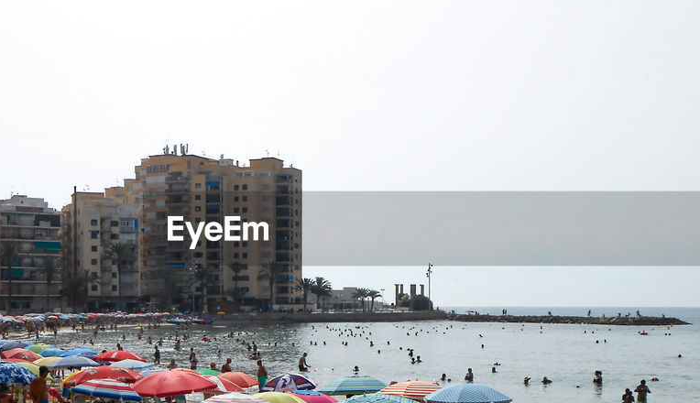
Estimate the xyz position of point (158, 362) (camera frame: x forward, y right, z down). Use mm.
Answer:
(44295, -10334, 8649)

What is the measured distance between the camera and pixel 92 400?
20176 mm

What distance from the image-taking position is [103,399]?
869 inches

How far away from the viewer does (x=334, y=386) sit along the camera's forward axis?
18410 millimetres

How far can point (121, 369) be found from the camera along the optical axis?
19.3 m

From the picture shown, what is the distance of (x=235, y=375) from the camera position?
20034 millimetres

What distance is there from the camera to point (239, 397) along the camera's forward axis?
1339 centimetres

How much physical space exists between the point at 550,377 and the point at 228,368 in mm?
30119

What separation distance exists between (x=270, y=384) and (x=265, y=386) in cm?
189

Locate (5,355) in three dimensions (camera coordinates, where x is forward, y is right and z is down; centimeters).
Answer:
(2563, -1078, 483)

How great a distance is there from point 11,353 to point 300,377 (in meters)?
11.4

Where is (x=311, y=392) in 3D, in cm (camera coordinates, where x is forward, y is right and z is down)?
(1820, -84, 420)

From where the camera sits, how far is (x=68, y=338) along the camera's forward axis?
7829 centimetres

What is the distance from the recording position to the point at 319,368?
5541cm

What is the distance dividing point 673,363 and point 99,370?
5618 cm

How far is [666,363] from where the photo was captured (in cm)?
6542
